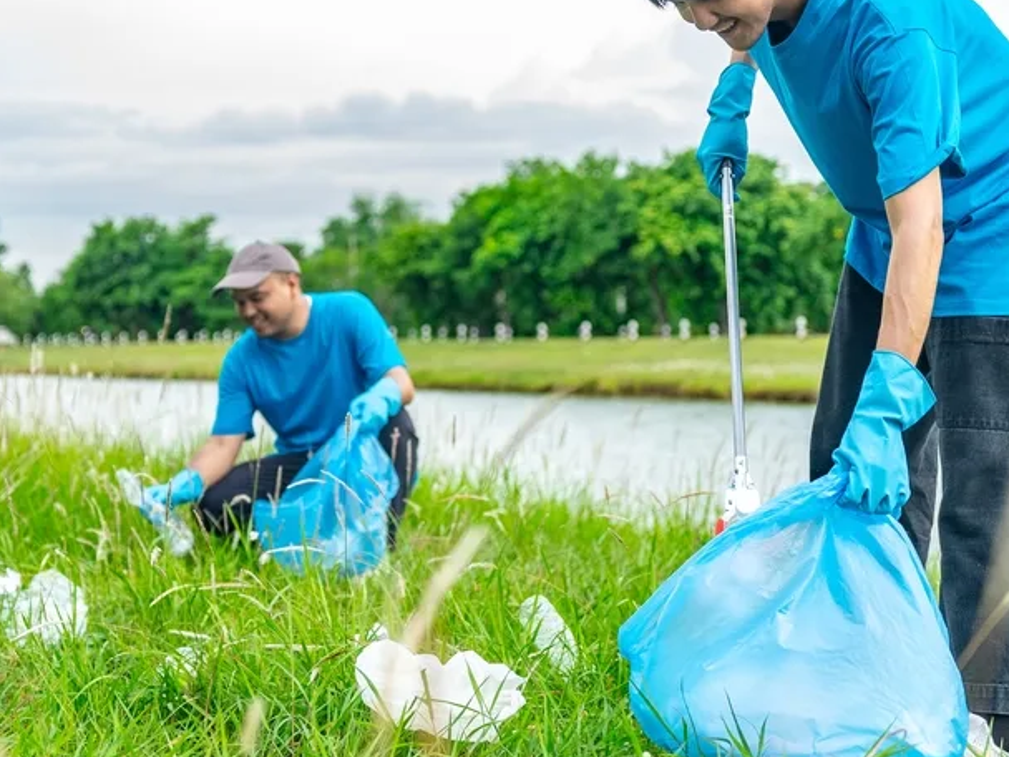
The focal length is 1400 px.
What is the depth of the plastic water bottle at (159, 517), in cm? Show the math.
Endpoints: (120, 468), (191, 552)
Actual size ≈ 28.9 cm
Size in the image = √((191 − 120)² + (552 − 468)²) = 110 px
Distance from the camera = focal length × actual size / size in the image = 1400 × 28.9 / 110 = 367.8 cm
